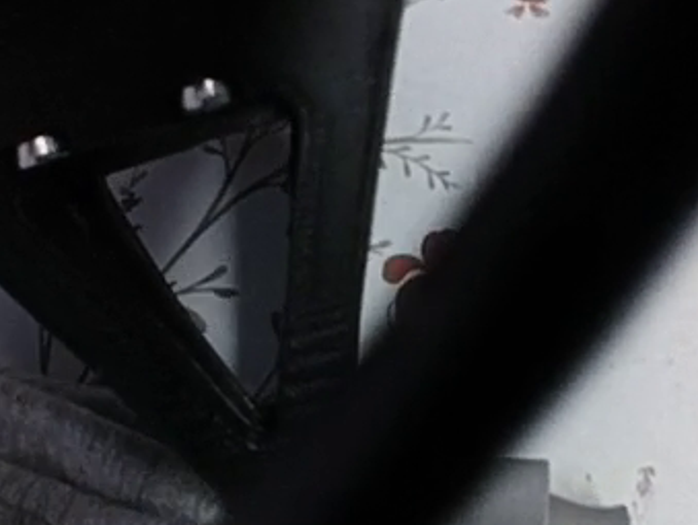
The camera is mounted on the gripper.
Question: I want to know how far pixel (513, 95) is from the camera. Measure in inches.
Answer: Around 5.6 inches

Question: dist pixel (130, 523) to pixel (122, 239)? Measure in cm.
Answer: Around 4.5 centimetres

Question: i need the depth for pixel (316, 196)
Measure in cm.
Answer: Around 8.2 centimetres

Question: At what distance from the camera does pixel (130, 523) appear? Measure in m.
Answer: Around 0.104 metres

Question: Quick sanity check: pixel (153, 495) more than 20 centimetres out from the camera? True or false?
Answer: False

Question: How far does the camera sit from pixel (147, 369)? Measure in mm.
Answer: Around 90 millimetres

